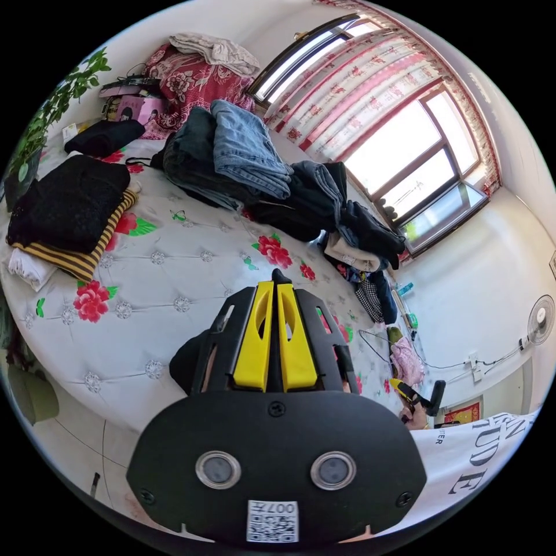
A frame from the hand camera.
the spot at (278,406) z-depth	49 mm.
the spot at (409,198) depth estimate	1898 mm.
estimated 3D distance, the spot at (199,181) to the spot at (409,198)	2904 mm.
3D distance between the spot at (368,346) and the spot at (278,406)	940 mm.
